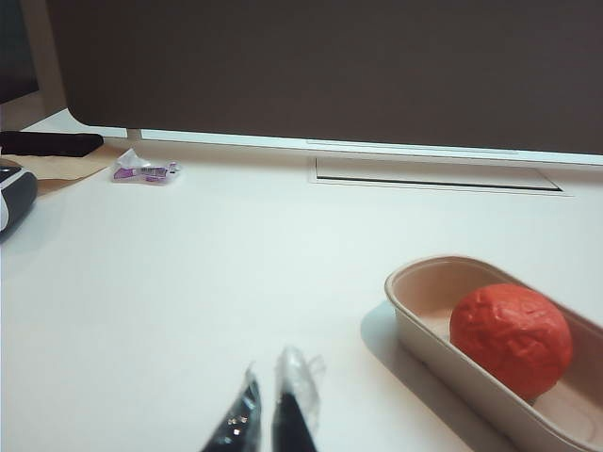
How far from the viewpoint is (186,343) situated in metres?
0.326

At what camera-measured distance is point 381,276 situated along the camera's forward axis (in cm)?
42.1

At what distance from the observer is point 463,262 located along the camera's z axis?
366 millimetres

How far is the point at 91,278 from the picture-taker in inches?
15.37

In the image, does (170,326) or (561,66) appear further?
(561,66)

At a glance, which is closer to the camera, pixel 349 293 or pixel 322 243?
pixel 349 293

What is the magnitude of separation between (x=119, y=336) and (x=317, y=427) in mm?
167

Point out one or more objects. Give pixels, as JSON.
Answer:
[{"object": "paper lunchbox", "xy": [423, 320]}]

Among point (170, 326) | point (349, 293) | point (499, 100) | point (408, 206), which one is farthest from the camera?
point (499, 100)

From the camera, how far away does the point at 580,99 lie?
693 mm

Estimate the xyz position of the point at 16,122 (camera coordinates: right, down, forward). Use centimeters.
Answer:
(-53.8, -19.2, 78.7)

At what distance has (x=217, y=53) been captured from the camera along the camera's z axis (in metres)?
0.661

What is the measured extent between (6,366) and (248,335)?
6.57 inches

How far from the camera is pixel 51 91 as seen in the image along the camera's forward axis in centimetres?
80.3

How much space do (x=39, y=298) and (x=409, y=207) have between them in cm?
42.2

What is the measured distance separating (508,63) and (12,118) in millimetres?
870

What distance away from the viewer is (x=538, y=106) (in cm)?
70.1

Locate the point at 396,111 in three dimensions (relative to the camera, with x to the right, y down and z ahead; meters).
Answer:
(0.143, -0.191, 0.706)
